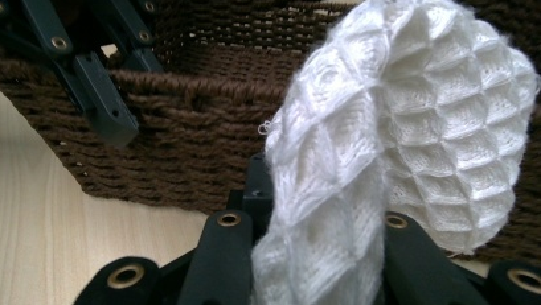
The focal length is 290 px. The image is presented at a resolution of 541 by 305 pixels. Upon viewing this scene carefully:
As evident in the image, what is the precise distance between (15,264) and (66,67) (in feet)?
0.527

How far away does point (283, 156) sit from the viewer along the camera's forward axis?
6.4 centimetres

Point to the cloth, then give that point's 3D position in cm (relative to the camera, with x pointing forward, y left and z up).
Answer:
[409,107], at (8.6, -4.1, 1.3)

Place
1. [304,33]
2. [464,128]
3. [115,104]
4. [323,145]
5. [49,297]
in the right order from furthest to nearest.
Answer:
[304,33]
[49,297]
[115,104]
[464,128]
[323,145]

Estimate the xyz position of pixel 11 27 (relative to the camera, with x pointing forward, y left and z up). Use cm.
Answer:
(11.4, 10.4, 5.1)

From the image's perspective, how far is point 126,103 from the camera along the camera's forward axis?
0.465 feet

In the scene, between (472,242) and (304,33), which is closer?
(472,242)

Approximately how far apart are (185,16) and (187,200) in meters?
0.270

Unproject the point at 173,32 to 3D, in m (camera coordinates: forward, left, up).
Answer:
(0.346, 0.117, 0.146)

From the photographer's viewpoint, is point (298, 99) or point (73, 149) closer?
point (298, 99)

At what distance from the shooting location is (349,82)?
0.203 ft

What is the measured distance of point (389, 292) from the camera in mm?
61

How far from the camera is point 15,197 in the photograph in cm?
23.2

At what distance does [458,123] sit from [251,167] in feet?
0.216

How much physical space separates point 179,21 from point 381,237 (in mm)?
368

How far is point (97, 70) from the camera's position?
0.125 meters

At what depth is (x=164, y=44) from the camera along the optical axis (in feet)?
1.084

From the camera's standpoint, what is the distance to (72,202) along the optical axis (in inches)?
9.04
